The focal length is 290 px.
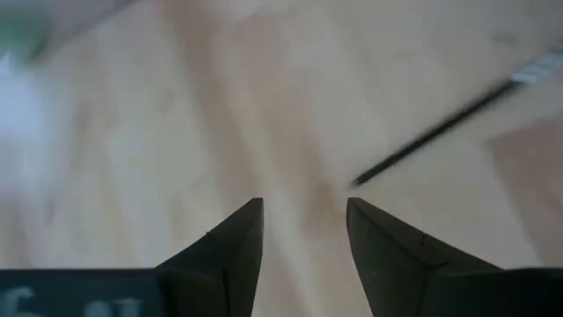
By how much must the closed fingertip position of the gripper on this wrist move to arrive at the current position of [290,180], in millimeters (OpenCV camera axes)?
(-5, -6, 85)

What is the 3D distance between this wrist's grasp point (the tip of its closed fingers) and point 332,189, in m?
0.079

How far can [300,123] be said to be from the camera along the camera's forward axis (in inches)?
7.67

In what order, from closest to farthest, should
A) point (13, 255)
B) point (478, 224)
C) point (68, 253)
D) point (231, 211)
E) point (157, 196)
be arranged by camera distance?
point (478, 224) < point (231, 211) < point (157, 196) < point (68, 253) < point (13, 255)

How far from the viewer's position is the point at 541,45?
154 millimetres

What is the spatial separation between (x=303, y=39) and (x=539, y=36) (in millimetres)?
134

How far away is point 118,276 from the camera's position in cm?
3.4

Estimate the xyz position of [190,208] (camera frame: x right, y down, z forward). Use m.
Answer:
(-0.072, 0.036, 0.218)

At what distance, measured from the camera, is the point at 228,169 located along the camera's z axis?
21.0 cm

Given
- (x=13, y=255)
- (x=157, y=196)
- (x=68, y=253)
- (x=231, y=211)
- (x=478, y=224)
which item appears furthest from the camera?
(x=13, y=255)

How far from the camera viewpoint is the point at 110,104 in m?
0.250

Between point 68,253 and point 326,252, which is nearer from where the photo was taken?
point 326,252

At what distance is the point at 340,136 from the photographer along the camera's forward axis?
18.6 cm

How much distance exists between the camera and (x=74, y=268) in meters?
0.254

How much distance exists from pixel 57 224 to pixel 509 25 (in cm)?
38.0

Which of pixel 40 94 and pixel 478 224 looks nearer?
pixel 478 224

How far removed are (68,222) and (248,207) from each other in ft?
0.824

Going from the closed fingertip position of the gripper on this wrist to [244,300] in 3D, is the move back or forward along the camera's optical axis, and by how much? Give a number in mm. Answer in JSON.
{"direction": "back", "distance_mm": 36}

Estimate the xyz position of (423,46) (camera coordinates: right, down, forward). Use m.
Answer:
(0.086, -0.070, 0.173)

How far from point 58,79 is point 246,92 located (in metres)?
0.204

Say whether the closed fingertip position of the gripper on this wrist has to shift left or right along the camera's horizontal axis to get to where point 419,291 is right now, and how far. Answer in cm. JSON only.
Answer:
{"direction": "right", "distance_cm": 2.0}

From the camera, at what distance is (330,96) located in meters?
0.189

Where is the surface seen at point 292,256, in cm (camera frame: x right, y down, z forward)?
(0.6, 6.4, 19.2)

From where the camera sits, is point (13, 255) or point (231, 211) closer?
point (231, 211)

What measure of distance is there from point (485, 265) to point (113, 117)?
0.904ft

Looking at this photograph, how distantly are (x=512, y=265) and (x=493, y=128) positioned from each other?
7.6 centimetres

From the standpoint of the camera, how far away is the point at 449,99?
167 mm
